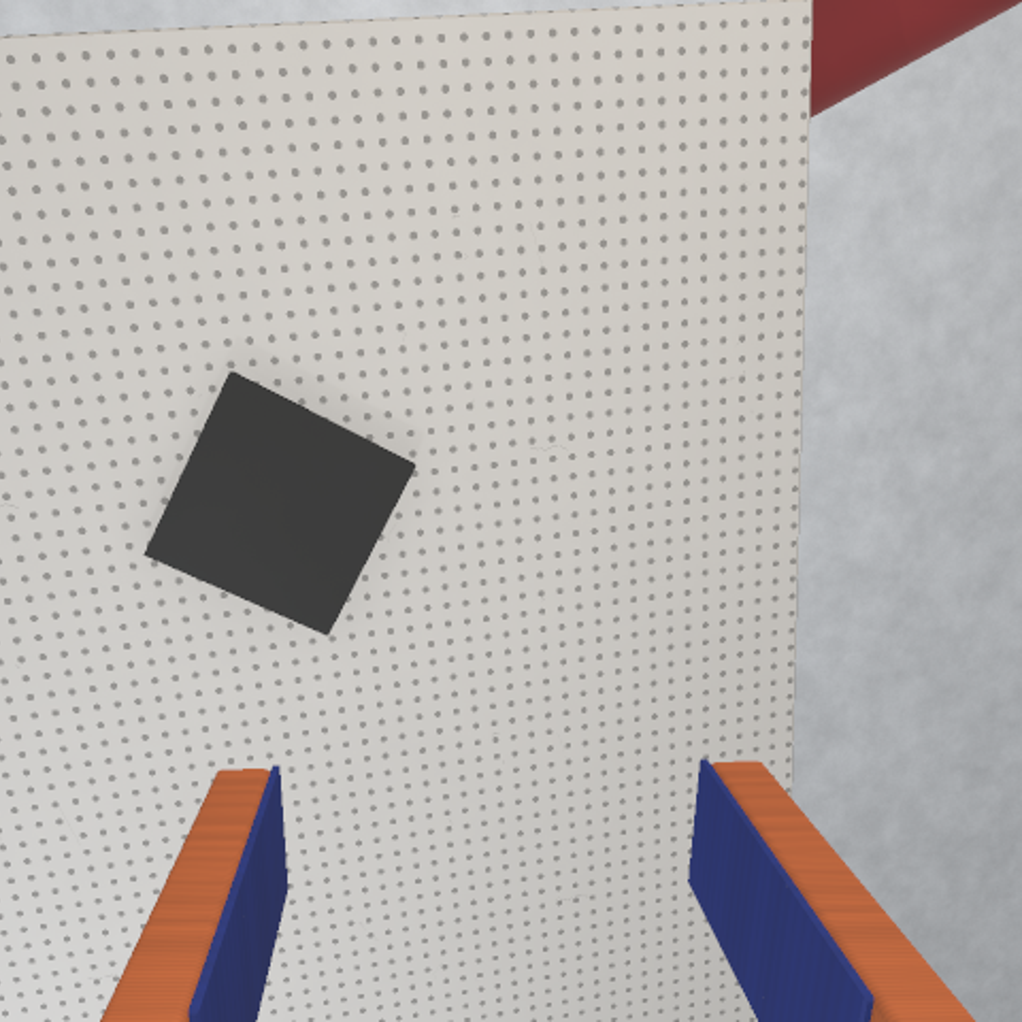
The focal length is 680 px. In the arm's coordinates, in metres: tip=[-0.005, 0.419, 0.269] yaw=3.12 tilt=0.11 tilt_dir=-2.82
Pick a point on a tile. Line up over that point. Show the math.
Tile: at (279, 505)
Spot straight below the gripper: (391, 510)
Offset right in the image ≈ -0.053 m
Offset up in the image ≈ 0.006 m
Image right, in the arm's axes = (cos(yaw), sin(yaw)) = (cos(3.12), sin(3.12)) = (-1.000, 0.022)
Image up, in the arm's axes = (-sin(yaw), cos(yaw)) = (-0.022, -1.000)
Move = offset right × image right + offset up × image up = -0.053 × (-1.000, 0.022) + 0.006 × (-0.022, -1.000) = (0.053, -0.007) m
New position = tip + move = (-0.005, 0.419) + (0.053, -0.007) = (0.048, 0.412) m
Distance to move = √(0.053² + (-0.007)²) = 0.053 m
Lined up to begin with (within 0.02 m)? 0.053 ≥ 0.02, so no
